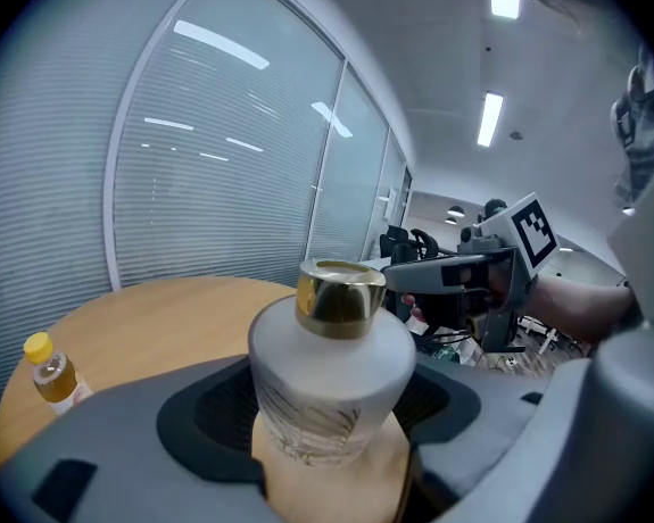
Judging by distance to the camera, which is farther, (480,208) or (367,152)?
(480,208)

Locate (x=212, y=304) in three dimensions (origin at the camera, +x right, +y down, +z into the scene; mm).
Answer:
(-378, 137, 493)

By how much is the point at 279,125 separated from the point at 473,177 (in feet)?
13.515

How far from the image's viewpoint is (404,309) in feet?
2.660

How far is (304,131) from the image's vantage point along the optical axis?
3.017 ft

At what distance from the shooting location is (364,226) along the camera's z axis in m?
2.022

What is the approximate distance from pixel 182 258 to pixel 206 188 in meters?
0.317

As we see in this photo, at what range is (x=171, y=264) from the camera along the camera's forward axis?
1.877 feet

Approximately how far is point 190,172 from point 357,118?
142.1cm

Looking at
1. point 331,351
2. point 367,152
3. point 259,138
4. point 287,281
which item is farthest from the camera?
point 367,152

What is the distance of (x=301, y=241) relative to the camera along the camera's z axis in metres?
1.216

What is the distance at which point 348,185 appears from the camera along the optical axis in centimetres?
148.8

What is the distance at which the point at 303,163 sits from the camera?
39.38 inches

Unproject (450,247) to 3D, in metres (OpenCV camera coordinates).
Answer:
(3.243, -0.407, 3.973)

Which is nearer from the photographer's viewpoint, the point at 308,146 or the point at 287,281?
the point at 308,146

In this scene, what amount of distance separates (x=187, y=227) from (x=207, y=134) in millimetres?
398

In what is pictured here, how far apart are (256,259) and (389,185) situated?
2.222 meters

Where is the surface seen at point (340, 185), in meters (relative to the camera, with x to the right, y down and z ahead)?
(0.115, -0.636, 1.387)

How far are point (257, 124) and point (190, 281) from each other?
2.581 ft

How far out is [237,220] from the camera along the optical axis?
78.0 cm

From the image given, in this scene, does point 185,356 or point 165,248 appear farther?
point 165,248

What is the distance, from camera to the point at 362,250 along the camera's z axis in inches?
85.96

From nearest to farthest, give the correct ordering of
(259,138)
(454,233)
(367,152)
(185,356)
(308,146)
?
(185,356) → (259,138) → (308,146) → (367,152) → (454,233)
